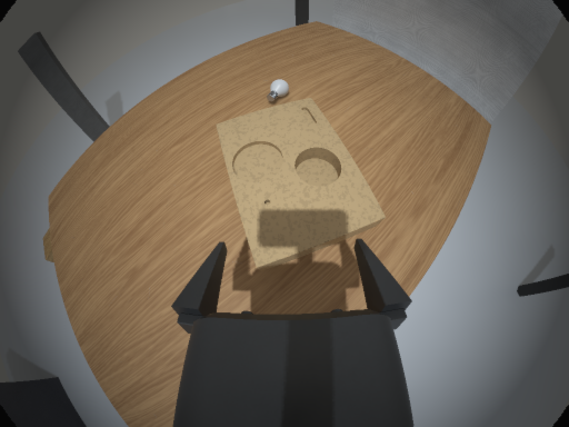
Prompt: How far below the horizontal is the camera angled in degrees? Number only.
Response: 68

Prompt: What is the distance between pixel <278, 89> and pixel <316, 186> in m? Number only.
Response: 0.16

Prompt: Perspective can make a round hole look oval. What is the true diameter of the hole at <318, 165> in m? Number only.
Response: 0.05

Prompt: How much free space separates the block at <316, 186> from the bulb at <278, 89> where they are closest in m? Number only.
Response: 0.03

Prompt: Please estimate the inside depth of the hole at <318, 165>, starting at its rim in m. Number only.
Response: 0.02

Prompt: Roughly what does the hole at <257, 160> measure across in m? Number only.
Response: 0.05

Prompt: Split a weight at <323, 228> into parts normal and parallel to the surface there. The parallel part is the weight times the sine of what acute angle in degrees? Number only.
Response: 0

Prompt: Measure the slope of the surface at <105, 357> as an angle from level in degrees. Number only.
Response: 0

